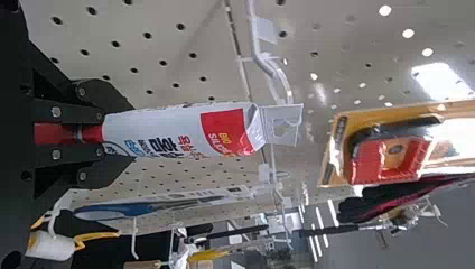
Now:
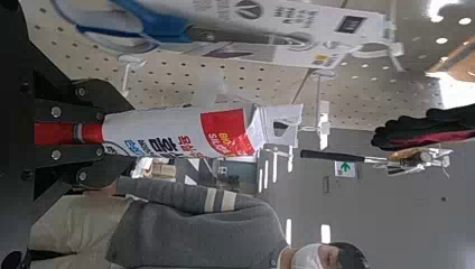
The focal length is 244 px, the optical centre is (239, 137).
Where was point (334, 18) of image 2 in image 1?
[225, 189]
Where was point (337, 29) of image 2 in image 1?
[233, 190]
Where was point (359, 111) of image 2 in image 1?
[335, 186]
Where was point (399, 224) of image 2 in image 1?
out of view
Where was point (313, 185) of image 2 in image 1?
[369, 242]
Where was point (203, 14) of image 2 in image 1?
[157, 199]
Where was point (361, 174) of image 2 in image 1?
hidden
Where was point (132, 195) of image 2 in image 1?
out of view
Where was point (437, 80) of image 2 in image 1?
hidden
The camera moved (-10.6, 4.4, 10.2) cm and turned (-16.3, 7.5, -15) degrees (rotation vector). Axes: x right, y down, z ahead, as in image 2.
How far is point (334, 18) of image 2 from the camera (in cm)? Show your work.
In image 1: (225, 189)
Lens distortion: small
With the camera's turn undone = (225, 189) rotated by (16.3, -7.5, 15) degrees = (189, 110)
Shift in x = 189 - 334 = -145 px
Pixels from centre = 189 - 239 = -50 px
Depth = (focal length · move right - pixels from centre · move ahead) / shift = (244 · (-10.6) - (-50) · 10.2) / (-145) = (-2586.4 - (-510)) / (-145) = -2076.4 / (-145) = 14.3 cm
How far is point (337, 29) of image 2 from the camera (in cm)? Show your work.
In image 1: (233, 190)
Lens distortion: small
With the camera's turn undone = (233, 190) rotated by (16.3, -7.5, 15) degrees = (197, 113)
Shift in x = 197 - 337 = -140 px
Pixels from centre = 197 - 239 = -42 px
Depth = (focal length · move right - pixels from centre · move ahead) / shift = (244 · (-10.6) - (-42) · 10.2) / (-140) = (-2586.4 - (-428.4)) / (-140) = -2158 / (-140) = 15.4 cm
